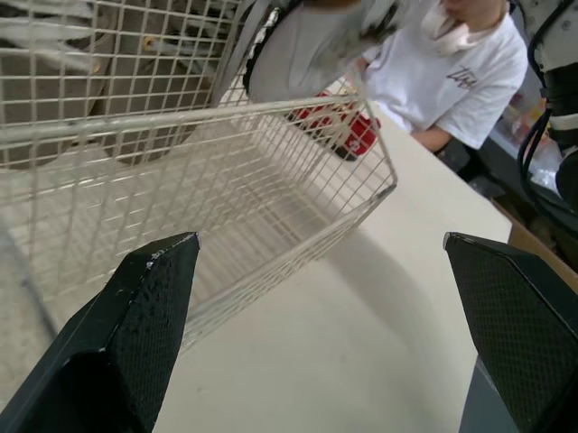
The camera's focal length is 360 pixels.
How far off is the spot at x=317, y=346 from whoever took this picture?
254 mm

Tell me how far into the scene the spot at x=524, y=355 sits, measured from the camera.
67 mm

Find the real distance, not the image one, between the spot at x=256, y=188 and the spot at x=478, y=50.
867 mm

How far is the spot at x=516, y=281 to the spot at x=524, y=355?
14 mm

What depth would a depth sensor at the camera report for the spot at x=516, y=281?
70 mm

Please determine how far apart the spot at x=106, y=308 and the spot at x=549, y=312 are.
77 mm

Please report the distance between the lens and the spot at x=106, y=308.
62 mm

